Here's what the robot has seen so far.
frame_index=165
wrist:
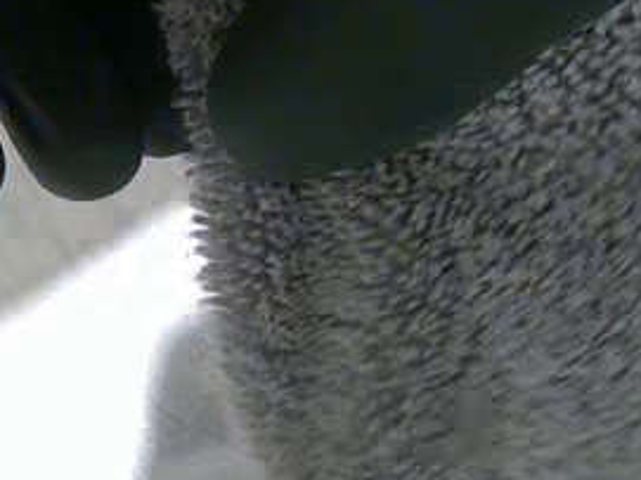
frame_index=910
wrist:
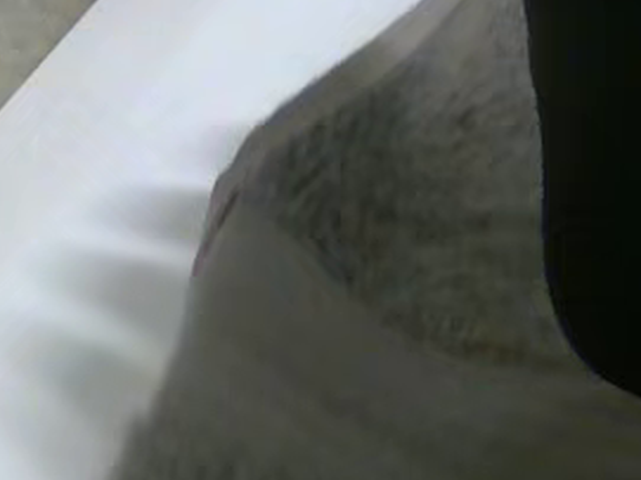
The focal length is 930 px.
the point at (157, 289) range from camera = 0.228m.
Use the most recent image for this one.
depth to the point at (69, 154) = 0.338m.
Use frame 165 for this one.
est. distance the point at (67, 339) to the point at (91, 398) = 0.101m.
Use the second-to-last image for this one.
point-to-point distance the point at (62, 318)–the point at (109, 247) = 0.110m.
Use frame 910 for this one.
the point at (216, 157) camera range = 0.256m.
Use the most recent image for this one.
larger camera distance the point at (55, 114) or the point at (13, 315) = The point at (55, 114).
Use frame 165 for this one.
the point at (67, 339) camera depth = 0.542m.
